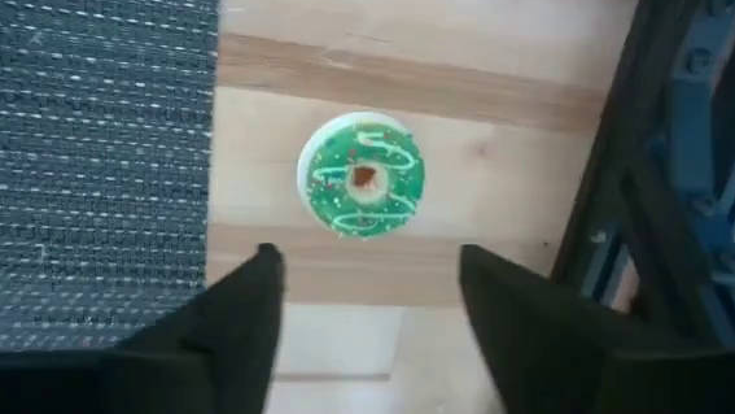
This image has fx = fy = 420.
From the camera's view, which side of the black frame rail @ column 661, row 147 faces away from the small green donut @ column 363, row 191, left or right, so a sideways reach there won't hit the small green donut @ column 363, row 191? right
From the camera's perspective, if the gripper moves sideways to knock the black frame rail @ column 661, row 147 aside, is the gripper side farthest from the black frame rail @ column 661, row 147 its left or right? left
